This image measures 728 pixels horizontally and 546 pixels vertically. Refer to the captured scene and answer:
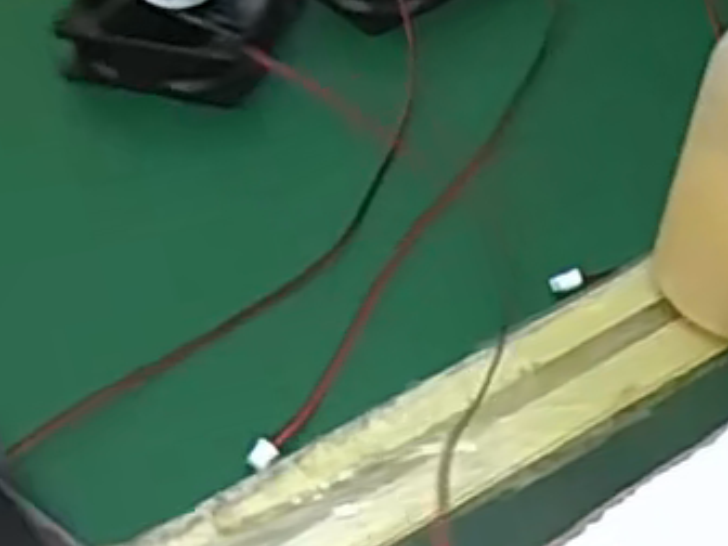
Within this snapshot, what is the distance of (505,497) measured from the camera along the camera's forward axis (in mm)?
384

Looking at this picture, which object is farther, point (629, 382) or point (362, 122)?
point (362, 122)

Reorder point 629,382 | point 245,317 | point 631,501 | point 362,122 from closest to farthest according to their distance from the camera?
point 631,501 → point 629,382 → point 245,317 → point 362,122

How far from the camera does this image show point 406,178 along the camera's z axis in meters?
0.479

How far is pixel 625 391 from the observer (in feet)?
1.344

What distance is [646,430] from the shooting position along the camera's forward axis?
0.400m

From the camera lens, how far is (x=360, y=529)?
374mm

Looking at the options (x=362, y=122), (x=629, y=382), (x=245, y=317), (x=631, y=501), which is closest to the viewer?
(x=631, y=501)

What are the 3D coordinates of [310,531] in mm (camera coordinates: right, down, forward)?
(-15, 74, 373)

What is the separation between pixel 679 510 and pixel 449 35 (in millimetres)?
256

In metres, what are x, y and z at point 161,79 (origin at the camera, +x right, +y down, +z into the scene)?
(-0.081, -0.078, 0.520)

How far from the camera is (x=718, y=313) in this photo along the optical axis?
1.358 feet

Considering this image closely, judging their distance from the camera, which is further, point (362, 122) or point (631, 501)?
point (362, 122)

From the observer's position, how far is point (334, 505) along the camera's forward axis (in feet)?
1.243

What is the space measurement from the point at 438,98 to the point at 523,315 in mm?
118

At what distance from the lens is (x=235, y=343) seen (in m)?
0.451

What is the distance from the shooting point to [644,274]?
17.32 inches

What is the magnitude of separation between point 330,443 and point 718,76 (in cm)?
15.6

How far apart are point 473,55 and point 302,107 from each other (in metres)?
0.077

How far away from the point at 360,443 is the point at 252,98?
17.6 centimetres

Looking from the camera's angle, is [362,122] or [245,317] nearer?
[245,317]

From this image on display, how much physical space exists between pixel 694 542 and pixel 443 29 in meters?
0.270

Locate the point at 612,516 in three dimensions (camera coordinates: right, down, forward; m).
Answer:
(0.067, 0.066, 0.357)
